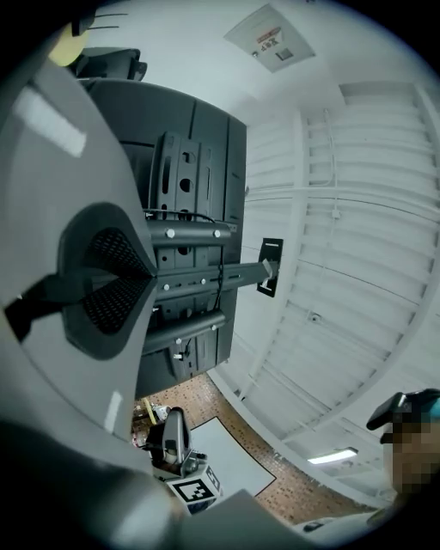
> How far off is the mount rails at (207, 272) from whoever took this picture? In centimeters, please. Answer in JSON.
{"value_cm": 31.2}
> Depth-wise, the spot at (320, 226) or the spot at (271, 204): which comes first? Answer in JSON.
{"value": "spot at (320, 226)"}
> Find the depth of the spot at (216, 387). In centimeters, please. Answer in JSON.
{"value_cm": 280.4}
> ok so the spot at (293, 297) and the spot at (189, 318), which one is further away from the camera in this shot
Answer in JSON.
{"value": "spot at (293, 297)"}
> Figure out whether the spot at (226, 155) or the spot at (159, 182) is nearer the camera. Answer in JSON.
{"value": "spot at (159, 182)"}
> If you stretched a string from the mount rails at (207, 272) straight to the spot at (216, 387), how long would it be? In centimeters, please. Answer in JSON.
{"value_cm": 390.4}
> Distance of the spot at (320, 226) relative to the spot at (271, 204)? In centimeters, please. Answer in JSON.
{"value_cm": 72.7}
